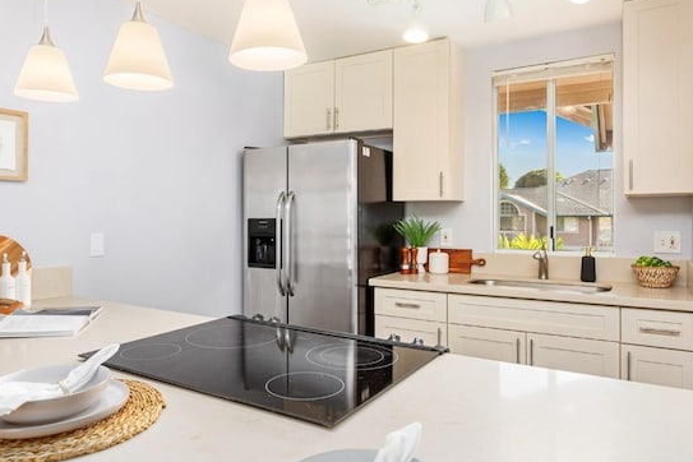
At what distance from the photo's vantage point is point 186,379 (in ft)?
3.37

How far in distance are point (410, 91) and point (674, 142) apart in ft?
4.78

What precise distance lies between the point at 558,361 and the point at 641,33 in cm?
169

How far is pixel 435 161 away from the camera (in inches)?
122

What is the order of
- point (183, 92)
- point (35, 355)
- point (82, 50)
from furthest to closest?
point (183, 92) → point (82, 50) → point (35, 355)

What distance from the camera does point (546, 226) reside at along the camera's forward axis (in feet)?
10.4

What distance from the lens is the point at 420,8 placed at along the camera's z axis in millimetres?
2351

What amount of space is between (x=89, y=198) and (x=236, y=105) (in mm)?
1234

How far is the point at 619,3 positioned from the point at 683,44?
0.39 meters

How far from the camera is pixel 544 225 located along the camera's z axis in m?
3.19

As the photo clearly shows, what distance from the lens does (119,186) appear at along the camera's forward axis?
7.93 ft

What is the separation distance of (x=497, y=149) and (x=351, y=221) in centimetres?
118

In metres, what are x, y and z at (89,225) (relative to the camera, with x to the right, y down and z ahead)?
(-1.24, -0.03, 2.28)

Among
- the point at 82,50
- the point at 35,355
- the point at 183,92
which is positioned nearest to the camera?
the point at 35,355

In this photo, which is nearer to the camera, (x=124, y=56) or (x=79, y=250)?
(x=124, y=56)

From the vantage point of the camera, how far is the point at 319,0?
8.12 ft

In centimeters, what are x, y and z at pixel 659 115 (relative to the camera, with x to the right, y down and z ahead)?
(154, -57, 244)

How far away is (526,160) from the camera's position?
3.23m

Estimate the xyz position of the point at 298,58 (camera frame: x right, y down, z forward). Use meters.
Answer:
(-0.13, -0.47, 1.29)

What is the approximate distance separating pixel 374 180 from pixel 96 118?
1.63m

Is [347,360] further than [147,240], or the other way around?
[147,240]

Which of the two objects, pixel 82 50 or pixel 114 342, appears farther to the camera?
pixel 82 50

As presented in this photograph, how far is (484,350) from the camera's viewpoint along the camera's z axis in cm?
258
